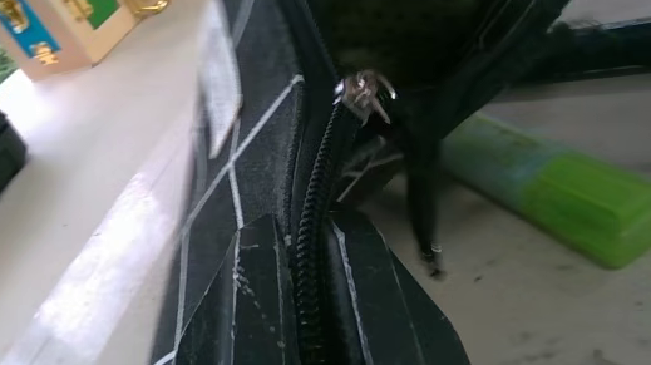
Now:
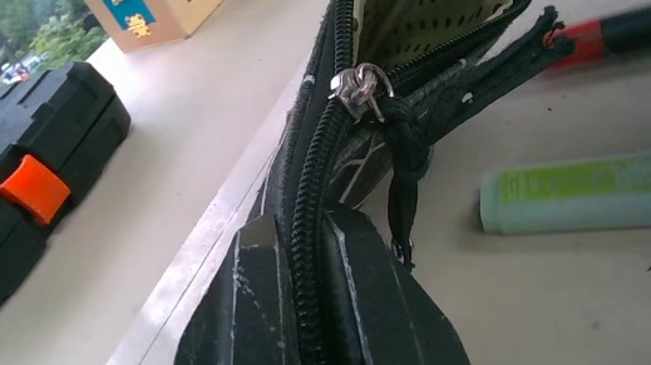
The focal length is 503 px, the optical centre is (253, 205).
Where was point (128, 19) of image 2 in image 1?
[34, 47]
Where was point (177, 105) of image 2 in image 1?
[75, 134]
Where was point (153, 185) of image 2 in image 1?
[39, 216]
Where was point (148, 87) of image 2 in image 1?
[51, 116]
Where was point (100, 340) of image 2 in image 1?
out of view
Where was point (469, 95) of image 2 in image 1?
moved
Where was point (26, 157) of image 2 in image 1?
out of view
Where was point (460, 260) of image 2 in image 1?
hidden
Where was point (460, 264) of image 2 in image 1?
hidden
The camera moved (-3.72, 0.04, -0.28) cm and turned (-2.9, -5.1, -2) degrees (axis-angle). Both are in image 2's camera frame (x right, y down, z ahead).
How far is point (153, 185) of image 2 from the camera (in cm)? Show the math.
In image 1: (39, 216)
Lens distortion: small
Corrected for the turn = (39, 216) rotated by (2.9, 5.1, 2) degrees = (90, 184)
Parallax in x = 90 - 153 = -63 px
Pixels from centre = 90 - 253 = -163 px
Depth = (focal length * move right - pixels from centre * move ahead) / parallax = (503 * (-3.72) - (-163) * (-0.28)) / (-63) = (-1871.16 - 45.64) / (-63) = -1916.8 / (-63) = 30.4 cm
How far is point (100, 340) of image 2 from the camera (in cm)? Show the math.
In image 1: out of view, so can't triangulate
Depth: about 22.1 cm
